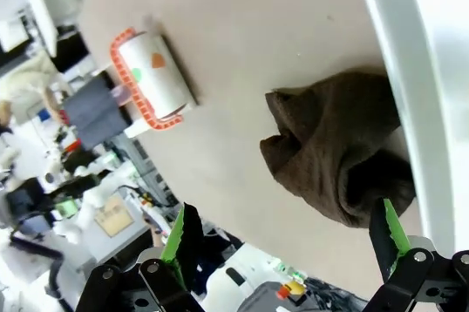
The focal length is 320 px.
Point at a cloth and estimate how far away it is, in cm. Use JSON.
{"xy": [338, 145], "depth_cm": 19.6}
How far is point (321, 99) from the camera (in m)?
0.234
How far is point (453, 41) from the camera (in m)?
0.149
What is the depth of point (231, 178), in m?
0.482
